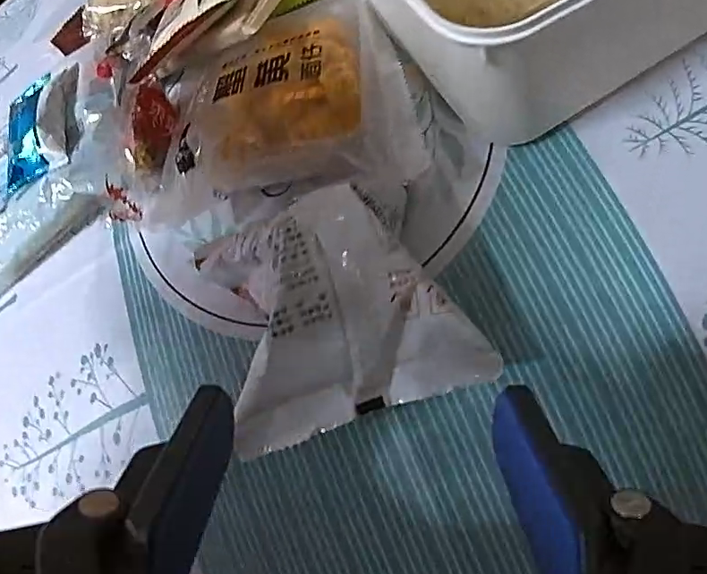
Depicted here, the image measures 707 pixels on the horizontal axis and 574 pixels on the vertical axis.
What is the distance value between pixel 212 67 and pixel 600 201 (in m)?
0.190

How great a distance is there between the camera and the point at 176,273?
26.5 cm

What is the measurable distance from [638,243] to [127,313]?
0.245m

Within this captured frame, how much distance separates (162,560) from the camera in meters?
0.078

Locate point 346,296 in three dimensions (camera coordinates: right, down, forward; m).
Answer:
(-0.002, 0.003, 0.172)

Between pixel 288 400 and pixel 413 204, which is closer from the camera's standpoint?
pixel 288 400

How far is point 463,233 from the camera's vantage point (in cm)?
22.6

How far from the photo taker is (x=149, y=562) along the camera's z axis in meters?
0.074

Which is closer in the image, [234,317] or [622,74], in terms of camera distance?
[622,74]

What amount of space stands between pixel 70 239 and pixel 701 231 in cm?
33.1

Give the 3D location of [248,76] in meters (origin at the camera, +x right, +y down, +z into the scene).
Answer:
(-0.047, -0.092, 0.226)

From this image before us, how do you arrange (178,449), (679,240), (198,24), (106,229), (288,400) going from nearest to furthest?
(178,449) → (288,400) → (679,240) → (198,24) → (106,229)

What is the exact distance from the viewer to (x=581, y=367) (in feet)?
0.646

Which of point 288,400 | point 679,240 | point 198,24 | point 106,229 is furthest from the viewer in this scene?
point 106,229

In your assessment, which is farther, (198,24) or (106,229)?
(106,229)

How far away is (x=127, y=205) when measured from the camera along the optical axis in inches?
9.84

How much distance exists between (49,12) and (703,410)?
548 millimetres

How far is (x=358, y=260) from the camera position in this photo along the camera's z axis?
0.175 metres

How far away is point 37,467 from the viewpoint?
0.264 meters

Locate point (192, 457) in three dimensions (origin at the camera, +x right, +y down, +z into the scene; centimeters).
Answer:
(-3.1, 3.3, 10.0)

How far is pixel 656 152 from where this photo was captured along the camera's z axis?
0.679ft

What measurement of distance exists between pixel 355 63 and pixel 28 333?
24.5 centimetres

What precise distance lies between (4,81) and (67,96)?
180 mm
